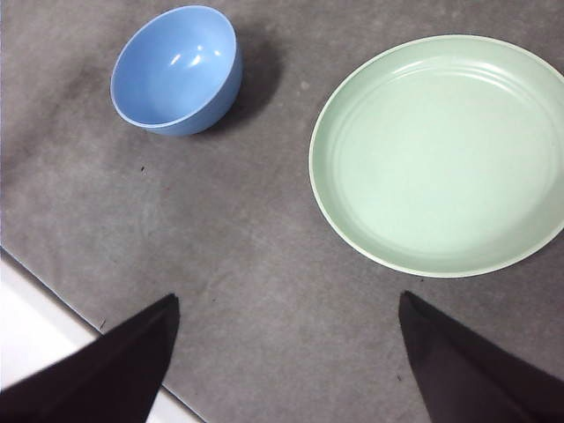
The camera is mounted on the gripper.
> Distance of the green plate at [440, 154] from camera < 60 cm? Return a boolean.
true
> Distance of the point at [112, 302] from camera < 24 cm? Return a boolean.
false
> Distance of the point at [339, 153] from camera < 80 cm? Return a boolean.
true
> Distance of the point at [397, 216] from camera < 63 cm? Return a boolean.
true
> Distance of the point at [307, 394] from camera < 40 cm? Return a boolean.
true
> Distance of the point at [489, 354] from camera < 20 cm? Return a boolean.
true
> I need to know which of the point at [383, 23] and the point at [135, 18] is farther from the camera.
the point at [135, 18]
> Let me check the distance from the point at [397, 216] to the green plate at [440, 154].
~6.1 cm
